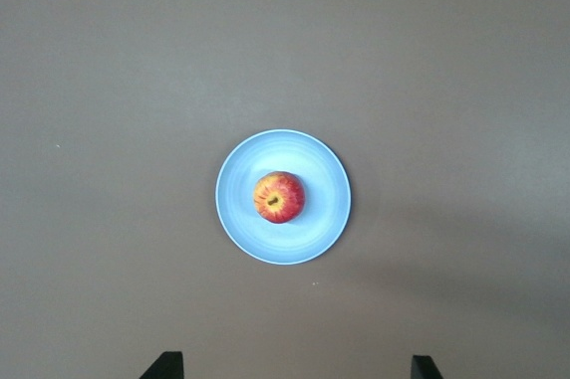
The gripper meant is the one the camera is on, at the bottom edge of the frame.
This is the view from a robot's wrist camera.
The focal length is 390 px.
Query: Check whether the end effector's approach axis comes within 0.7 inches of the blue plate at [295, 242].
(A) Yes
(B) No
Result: (B)
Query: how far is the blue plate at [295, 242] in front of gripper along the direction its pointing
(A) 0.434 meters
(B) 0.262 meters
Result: (A)
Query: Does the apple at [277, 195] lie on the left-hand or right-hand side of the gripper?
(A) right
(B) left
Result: (B)
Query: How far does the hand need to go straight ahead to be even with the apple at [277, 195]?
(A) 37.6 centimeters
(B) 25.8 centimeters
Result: (A)
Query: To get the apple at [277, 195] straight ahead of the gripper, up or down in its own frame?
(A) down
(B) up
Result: (B)
